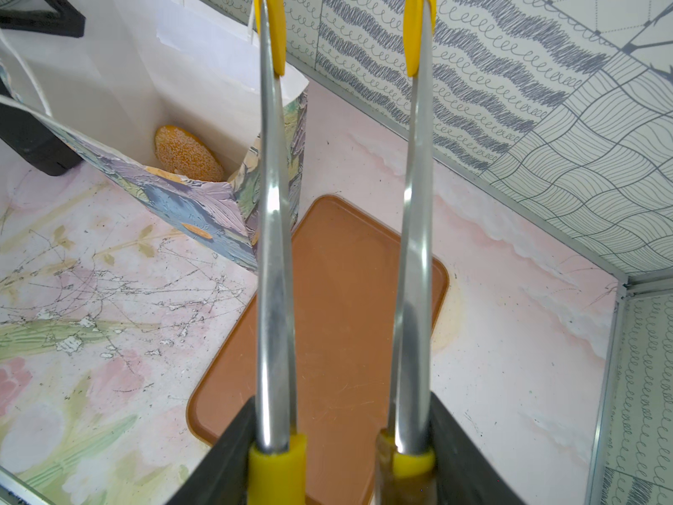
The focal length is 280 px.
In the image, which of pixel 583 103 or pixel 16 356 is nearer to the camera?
pixel 16 356

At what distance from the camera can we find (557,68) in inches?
15.02

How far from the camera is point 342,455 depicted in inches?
15.42

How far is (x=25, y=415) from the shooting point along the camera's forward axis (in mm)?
348

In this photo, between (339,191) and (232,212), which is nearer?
(232,212)

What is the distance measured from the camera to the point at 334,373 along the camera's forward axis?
0.419m

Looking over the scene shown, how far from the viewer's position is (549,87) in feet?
1.320

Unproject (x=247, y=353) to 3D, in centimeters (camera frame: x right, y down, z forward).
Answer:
(-12.6, 13.4, 40.7)

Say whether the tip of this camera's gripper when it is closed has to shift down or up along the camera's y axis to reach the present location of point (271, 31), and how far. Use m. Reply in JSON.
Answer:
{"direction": "up", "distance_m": 0.110}

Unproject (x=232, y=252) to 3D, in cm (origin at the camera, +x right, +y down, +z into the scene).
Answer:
(-13.4, -0.1, 36.5)

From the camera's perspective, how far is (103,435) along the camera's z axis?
356mm

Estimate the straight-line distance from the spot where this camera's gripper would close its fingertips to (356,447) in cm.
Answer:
36.4

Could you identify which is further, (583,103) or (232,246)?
(583,103)

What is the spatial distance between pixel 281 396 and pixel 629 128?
1.861 feet

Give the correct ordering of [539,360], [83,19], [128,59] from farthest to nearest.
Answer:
[539,360] → [128,59] → [83,19]

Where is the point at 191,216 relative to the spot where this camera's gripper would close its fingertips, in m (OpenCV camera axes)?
(-0.149, -0.084, 0.194)

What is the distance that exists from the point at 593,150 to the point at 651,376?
0.395 m

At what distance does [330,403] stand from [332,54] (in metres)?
0.579

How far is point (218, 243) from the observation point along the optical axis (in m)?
0.351

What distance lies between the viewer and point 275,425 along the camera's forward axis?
0.233ft

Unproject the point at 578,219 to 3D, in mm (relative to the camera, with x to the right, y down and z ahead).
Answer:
(472, -59, 547)

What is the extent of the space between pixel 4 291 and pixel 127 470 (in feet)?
0.903

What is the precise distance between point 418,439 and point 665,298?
770mm

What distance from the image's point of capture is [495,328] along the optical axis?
0.490 m

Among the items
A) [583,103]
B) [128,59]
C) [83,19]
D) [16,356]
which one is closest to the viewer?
[83,19]

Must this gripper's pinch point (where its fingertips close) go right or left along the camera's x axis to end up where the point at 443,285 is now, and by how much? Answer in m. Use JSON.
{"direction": "right", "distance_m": 0.185}

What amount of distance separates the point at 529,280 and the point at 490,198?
0.533 feet
